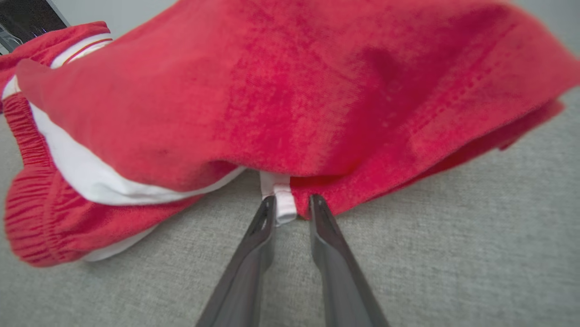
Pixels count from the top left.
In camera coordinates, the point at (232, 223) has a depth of 10.9 cm.
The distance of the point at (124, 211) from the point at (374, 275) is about 10.4 cm.
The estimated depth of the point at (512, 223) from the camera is 8.9 cm.
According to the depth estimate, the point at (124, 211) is 9.4 cm from the camera.
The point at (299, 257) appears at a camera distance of 9.3 cm.
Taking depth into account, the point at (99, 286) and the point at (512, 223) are 18.3 cm apart.
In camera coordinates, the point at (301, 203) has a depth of 9.9 cm.
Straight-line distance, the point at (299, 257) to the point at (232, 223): 3.7 cm.
